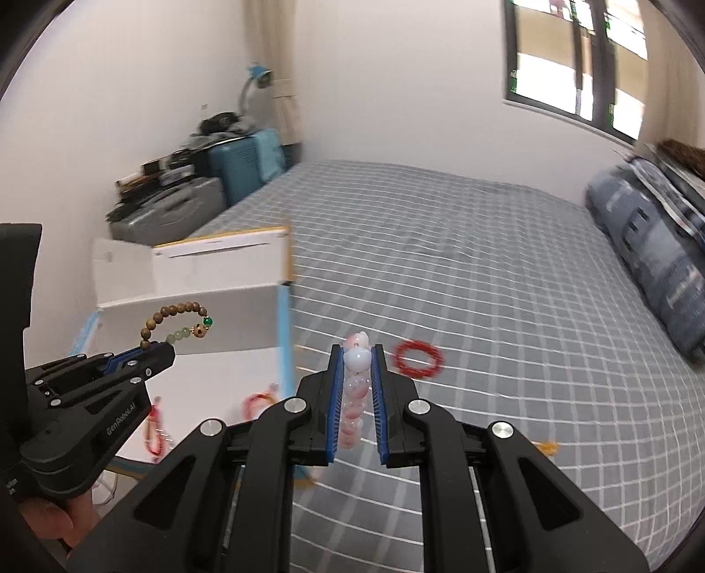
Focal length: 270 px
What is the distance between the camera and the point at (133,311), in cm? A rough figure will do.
31cm.
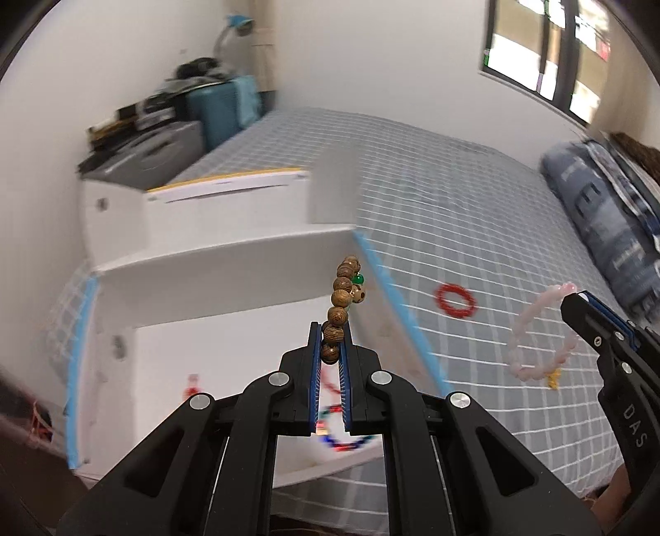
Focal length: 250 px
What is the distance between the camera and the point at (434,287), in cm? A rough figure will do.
41cm.
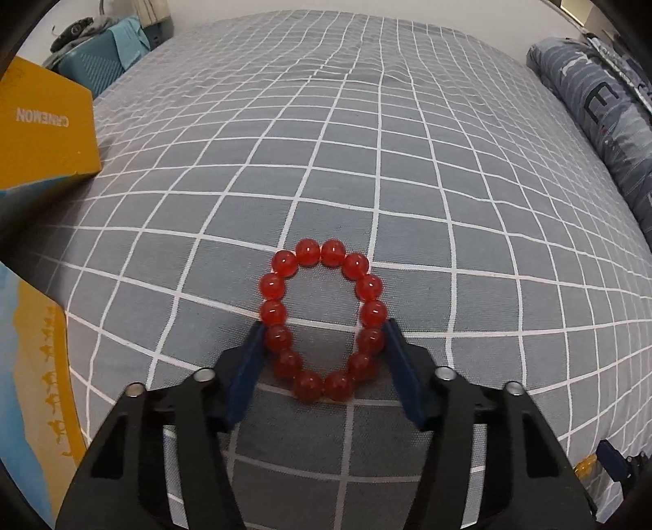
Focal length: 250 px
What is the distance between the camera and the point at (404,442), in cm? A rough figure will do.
9cm.
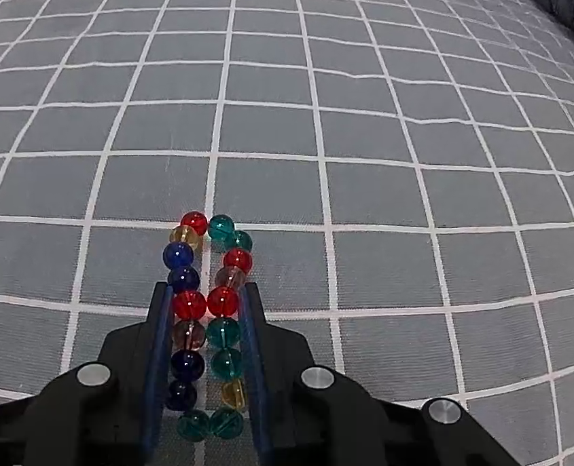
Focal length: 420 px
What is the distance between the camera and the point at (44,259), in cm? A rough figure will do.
15cm.
